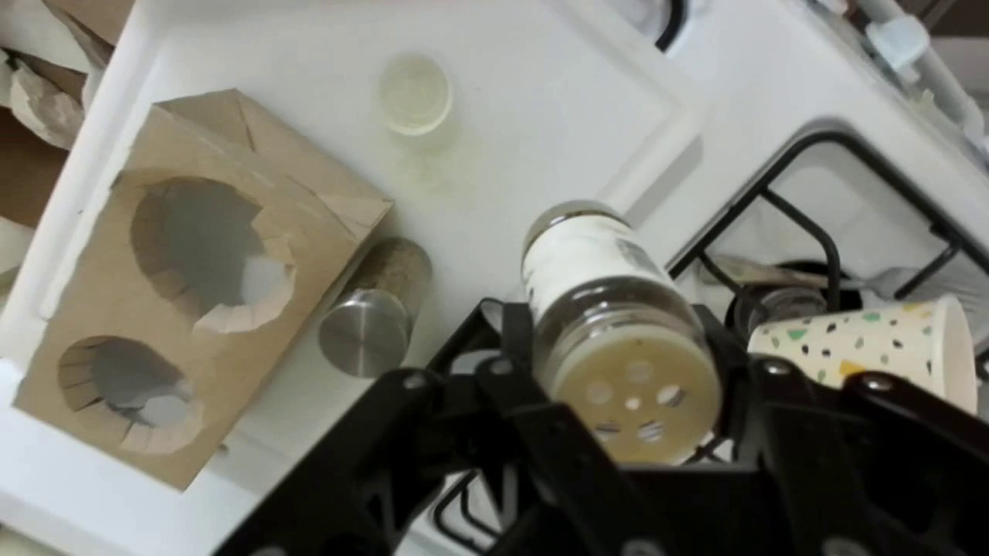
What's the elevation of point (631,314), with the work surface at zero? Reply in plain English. Relative to the work surface, the height of point (631,314) is 0.207 metres.
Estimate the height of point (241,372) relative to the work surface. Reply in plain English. Measured up from the work surface, point (241,372) is at 0.079 metres.
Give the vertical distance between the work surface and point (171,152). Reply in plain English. Point (171,152) is 0.080 metres above the work surface.
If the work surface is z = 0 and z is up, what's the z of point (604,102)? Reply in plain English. Relative to the work surface, the height of point (604,102) is 0.000 metres.
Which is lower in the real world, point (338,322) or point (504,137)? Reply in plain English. Of point (338,322) and point (504,137), point (504,137) is lower.
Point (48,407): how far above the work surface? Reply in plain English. Relative to the work surface, the height of point (48,407) is 0.079 metres.
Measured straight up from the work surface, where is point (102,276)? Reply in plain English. Measured up from the work surface, point (102,276) is at 0.079 metres.
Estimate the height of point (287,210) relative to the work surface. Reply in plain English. Relative to the work surface, the height of point (287,210) is 0.077 metres.
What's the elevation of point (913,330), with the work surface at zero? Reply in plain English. Relative to the work surface, the height of point (913,330) is 0.047 metres.
